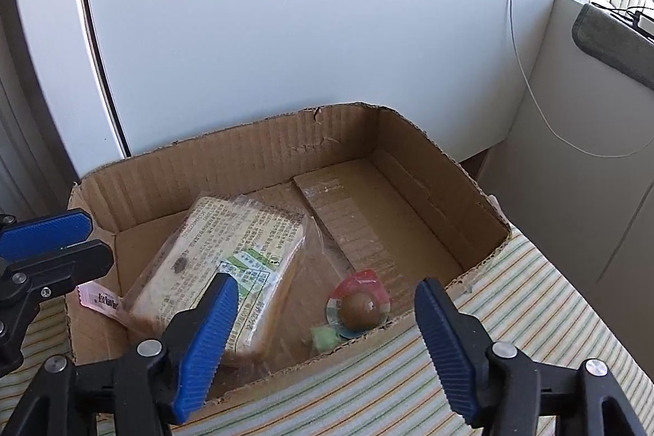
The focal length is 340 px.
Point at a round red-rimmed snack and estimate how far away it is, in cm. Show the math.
Position in the image: (356, 305)
Endpoints: (328, 321), (385, 289)
Size in pixels = sqrt((385 - 328)**2 + (321 - 289)**2) = 65 px
True size ~ 4.1 cm
Distance = focal length * true size / size in pixels = 340 * 4.1 / 65 = 21.4 cm
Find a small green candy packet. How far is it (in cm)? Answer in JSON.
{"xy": [324, 337], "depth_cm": 19.4}
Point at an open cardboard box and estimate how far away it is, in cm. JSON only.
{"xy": [432, 154], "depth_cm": 24.8}
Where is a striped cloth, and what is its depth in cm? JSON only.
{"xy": [376, 398], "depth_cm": 17.4}
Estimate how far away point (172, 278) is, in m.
0.18
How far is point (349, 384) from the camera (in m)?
0.18
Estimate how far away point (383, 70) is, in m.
0.32
